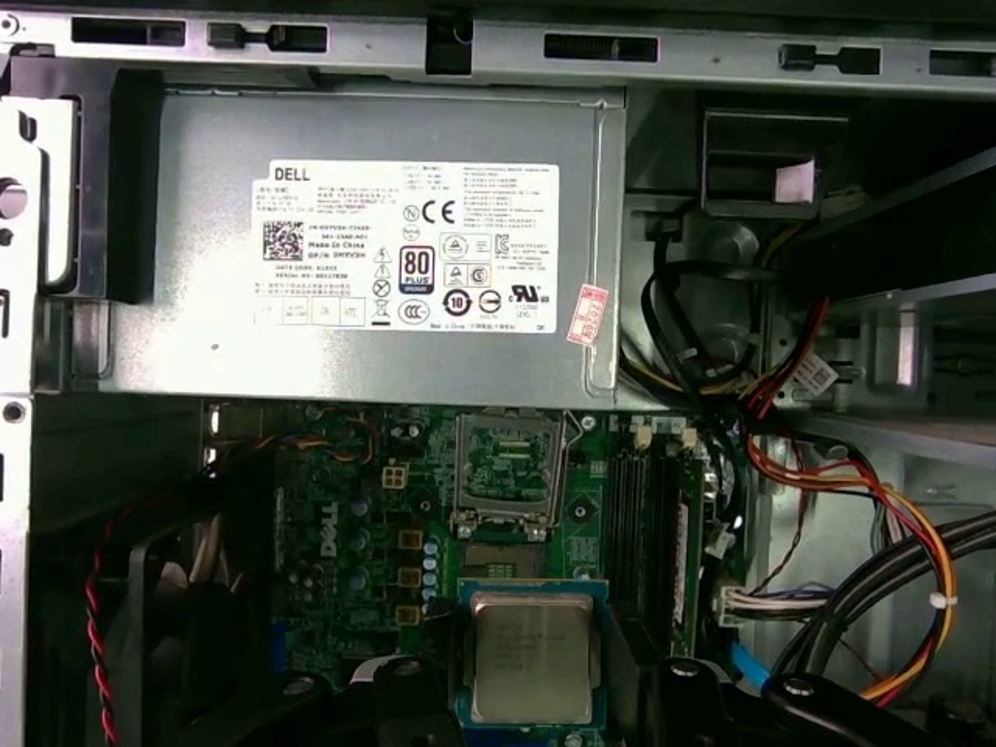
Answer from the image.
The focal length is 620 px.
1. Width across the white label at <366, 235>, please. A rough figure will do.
approx. 4 cm
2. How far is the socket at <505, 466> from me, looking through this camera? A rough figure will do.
approx. 30 cm
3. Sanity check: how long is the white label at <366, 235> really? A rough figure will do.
approx. 8 cm
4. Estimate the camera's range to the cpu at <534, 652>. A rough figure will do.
approx. 15 cm
